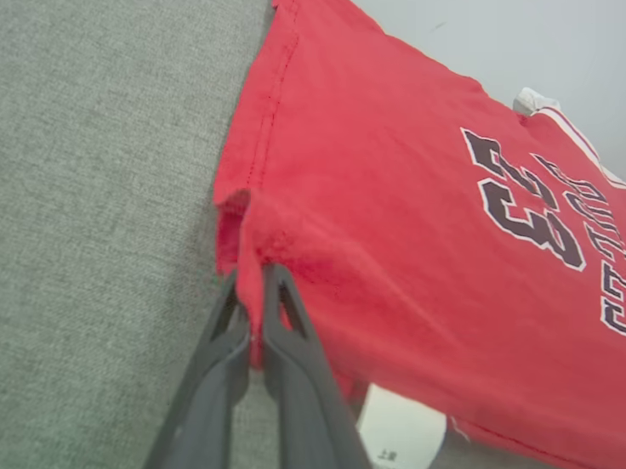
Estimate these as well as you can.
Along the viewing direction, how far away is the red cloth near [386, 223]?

~19.2 centimeters

